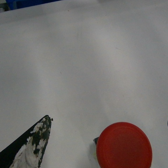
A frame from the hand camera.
Query: Is the camera closer to the table at <95, 63> than to the button at <123, 146>? Reply YES or NO.
Result: NO.
Query: Does the spot at <81, 64> appear deeper in the image than the spot at <53, 28>? Reply YES or NO.
Result: NO.
Query: So how far away from us is the spot at <93, 96> in this picture? Reply in plain English.
Result: The spot at <93, 96> sits about 185 millimeters away.
Query: How much further away from here is the spot at <57, 27> than the spot at <36, 157>? Reply in plain English.
Result: By about 163 millimeters.
Query: Camera-to-spot at <123, 111> range? Reply in plain English.
Result: The depth is 173 millimeters.
Query: For the log: distance between the table at <95, 63> and the button at <123, 146>? Reply in plain English.
Result: My estimate is 140 millimeters.
